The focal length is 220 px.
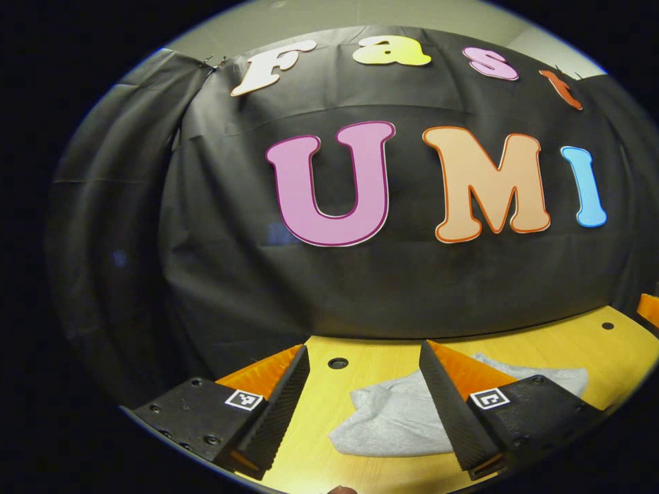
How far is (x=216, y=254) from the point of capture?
22.29 inches

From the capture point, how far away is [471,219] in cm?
39.7

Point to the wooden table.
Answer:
(544, 350)

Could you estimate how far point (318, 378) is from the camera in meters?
0.426

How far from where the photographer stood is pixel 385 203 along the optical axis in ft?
1.443

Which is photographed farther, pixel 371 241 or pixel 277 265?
pixel 277 265

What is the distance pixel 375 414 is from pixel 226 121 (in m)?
0.893

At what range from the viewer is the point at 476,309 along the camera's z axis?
435mm

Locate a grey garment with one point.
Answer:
(393,418)

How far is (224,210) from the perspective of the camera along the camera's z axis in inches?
21.58

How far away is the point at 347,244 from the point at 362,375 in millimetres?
344

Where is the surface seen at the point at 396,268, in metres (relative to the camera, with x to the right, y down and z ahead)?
(0.146, 0.054, 0.465)

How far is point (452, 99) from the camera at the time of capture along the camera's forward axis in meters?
0.376

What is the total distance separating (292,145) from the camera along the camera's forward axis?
1.569ft

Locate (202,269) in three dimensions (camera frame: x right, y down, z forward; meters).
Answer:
(-0.378, 0.073, 0.567)

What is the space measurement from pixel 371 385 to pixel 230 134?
80.9cm

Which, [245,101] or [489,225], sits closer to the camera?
[489,225]

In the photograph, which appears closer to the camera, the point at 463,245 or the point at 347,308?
the point at 463,245

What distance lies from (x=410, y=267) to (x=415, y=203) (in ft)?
0.522
